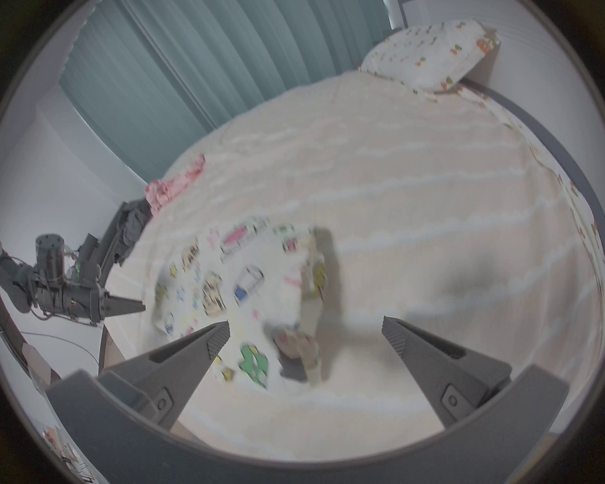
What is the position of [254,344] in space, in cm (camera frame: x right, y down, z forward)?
(-4.1, 8.7, 12.3)

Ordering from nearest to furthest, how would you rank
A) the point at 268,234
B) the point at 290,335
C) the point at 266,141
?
the point at 290,335 → the point at 268,234 → the point at 266,141

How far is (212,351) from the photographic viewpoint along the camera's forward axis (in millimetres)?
68

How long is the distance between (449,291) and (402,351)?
9.3 centimetres

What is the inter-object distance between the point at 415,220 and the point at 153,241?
2.254 feet

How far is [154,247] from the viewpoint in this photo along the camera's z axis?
399 millimetres

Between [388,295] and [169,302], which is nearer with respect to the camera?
[388,295]

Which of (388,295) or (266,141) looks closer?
(388,295)

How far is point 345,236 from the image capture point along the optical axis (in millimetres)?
183

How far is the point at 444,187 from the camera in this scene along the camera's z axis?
0.160 metres

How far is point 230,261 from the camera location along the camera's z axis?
6.32 inches

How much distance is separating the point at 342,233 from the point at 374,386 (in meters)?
0.156

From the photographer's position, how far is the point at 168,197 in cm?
54.7

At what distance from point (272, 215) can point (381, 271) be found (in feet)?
0.565

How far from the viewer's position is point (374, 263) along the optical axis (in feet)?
0.512

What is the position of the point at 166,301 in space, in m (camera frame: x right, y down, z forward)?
(-0.219, 0.096, 0.207)

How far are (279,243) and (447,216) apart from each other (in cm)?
18.9

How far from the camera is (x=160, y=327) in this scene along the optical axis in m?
0.199

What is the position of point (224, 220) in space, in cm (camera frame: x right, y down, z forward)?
(-15.0, -4.3, 29.5)

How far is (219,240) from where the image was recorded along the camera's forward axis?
18.5 centimetres

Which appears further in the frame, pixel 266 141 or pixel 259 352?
pixel 266 141

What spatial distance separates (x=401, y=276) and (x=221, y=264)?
0.604 ft

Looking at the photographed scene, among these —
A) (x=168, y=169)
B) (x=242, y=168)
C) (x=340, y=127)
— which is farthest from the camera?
(x=168, y=169)
